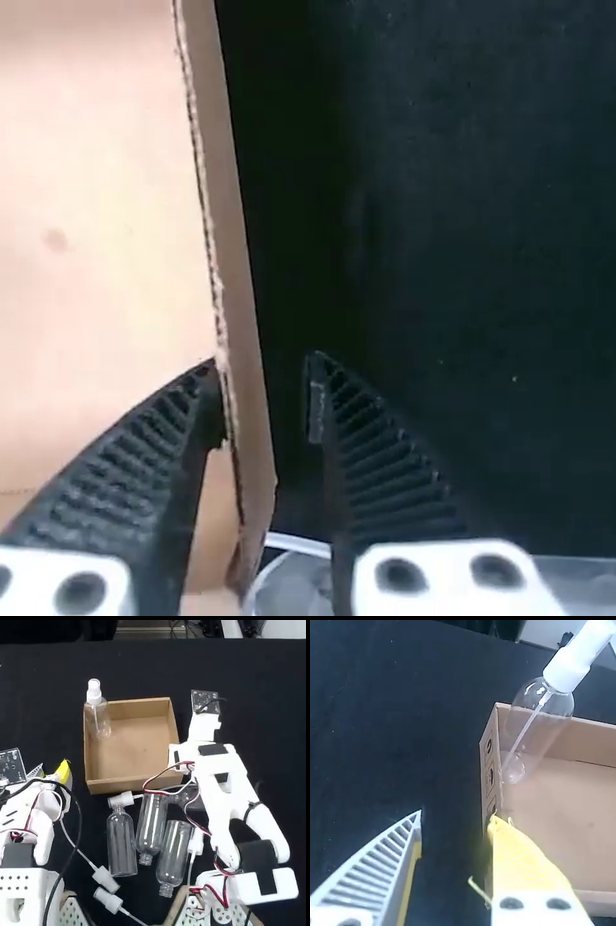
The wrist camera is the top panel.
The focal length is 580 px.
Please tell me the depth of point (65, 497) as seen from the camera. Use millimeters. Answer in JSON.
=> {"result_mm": 89}
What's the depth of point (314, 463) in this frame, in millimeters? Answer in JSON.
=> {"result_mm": 158}
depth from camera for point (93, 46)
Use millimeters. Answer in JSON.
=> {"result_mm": 150}
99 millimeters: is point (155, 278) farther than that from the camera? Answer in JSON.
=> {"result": true}
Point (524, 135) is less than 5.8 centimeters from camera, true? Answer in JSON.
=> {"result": false}
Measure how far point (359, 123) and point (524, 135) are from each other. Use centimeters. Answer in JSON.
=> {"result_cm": 4.0}
